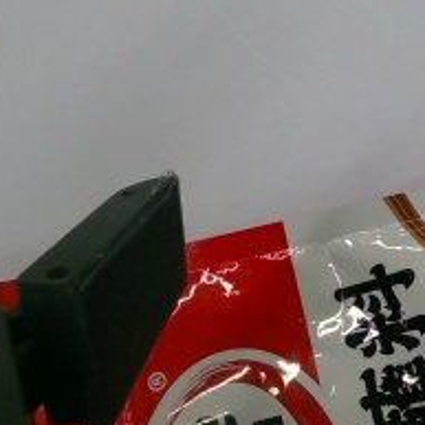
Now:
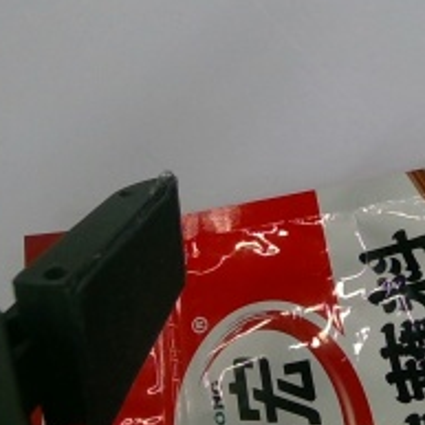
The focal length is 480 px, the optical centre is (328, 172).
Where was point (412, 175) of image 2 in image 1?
[390, 200]
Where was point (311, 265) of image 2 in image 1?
[280, 306]
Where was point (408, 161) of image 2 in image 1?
[385, 186]
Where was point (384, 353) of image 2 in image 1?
[364, 403]
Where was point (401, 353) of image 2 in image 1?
[384, 403]
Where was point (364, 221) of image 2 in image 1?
[338, 254]
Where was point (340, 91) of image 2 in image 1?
[308, 104]
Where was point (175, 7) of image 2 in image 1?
[122, 13]
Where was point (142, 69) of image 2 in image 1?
[86, 84]
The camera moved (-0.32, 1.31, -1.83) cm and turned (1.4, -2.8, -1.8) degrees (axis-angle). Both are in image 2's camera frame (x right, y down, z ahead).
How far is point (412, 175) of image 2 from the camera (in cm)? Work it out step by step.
Same point in image 1: (390, 200)
Lens distortion: small
With the camera's turn undone = (390, 200) rotated by (-1.4, 2.8, 1.8) degrees = (413, 214)
Shift in y = 214 - 175 = 39 px
Pixels from centre = 214 - 172 = 42 px
Depth = (focal length · move down - pixels from centre · move ahead) / shift = (480 · 1.31 - 42 · (-1.83)) / 39 = (628.8 - (-76.86)) / 39 = 705.66 / 39 = 18.1 cm
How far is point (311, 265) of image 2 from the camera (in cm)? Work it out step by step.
Same point in image 1: (280, 306)
Lens distortion: small
With the camera's turn undone = (280, 306) rotated by (-1.4, 2.8, 1.8) degrees = (299, 317)
Shift in y = 317 - 265 = 52 px
Pixels from centre = 317 - 172 = 145 px
Depth = (focal length · move down - pixels from centre · move ahead) / shift = (480 · 1.31 - 145 · (-1.83)) / 52 = (628.8 - (-265.35)) / 52 = 894.15 / 52 = 17.2 cm
